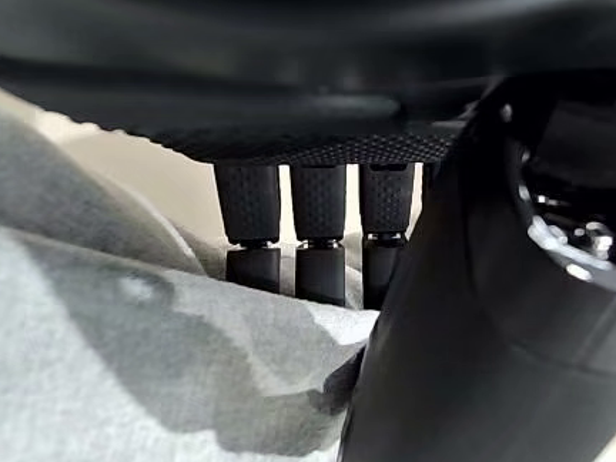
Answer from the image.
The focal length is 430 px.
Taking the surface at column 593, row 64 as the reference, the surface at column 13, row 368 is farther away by 36 mm.
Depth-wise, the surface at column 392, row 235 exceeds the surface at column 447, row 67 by 76 mm.
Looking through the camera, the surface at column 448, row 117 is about 65 mm away.
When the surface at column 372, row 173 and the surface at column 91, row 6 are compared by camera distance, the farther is the surface at column 372, row 173.
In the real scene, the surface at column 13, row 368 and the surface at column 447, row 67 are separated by 89 mm, point to point.
